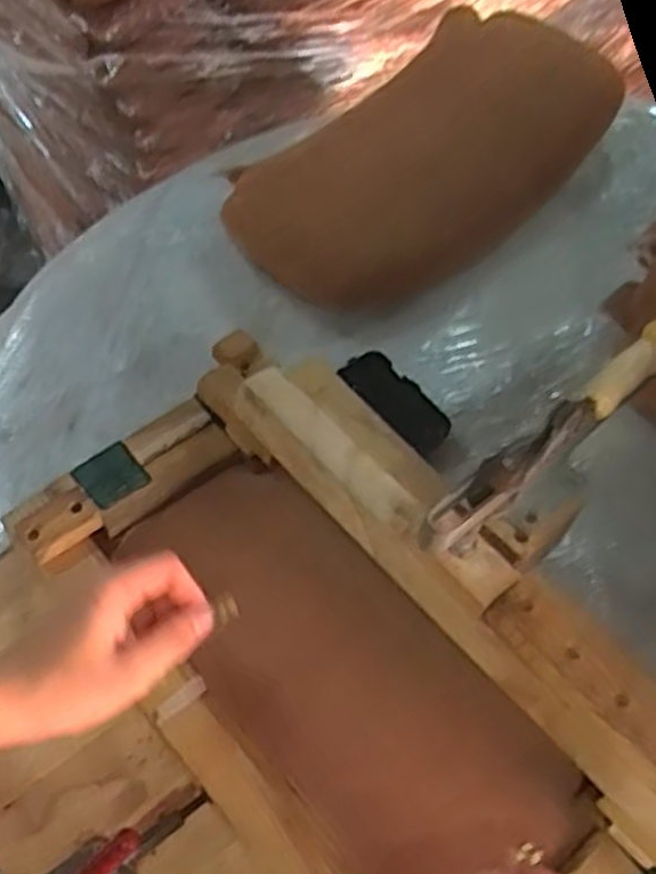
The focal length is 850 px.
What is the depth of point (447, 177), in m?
0.77
